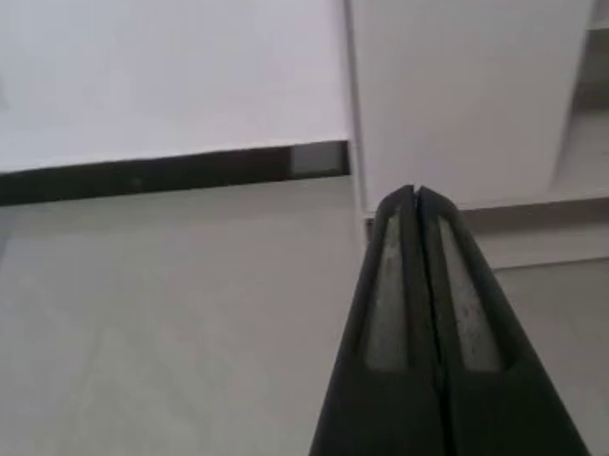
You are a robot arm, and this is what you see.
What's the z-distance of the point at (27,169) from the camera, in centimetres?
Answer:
roughly 104.5 centimetres
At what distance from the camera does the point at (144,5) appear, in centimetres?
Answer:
roughly 85.2 centimetres
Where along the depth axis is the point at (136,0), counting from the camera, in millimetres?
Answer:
roughly 847 millimetres
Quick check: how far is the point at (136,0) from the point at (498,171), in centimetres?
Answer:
roughly 59.3 centimetres
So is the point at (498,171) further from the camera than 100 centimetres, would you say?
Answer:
no
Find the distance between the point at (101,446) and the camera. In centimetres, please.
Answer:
roughly 74.0 centimetres
